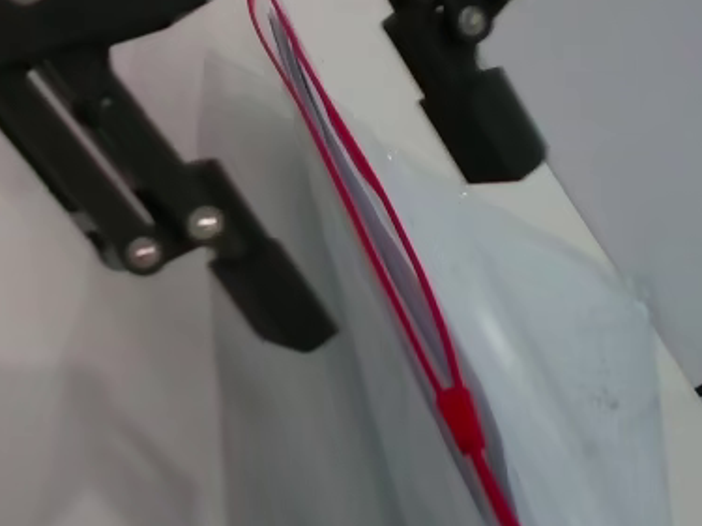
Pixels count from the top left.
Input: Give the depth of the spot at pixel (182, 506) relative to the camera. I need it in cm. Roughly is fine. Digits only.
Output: 29
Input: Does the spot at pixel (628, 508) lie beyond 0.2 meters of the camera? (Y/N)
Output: Y
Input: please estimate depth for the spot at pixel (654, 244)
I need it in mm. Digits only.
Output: 451
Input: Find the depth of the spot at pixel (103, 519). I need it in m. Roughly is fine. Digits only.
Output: 0.28
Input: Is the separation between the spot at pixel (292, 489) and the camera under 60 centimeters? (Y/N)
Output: Y
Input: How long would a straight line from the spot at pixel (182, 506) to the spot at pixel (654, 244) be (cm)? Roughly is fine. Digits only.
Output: 24
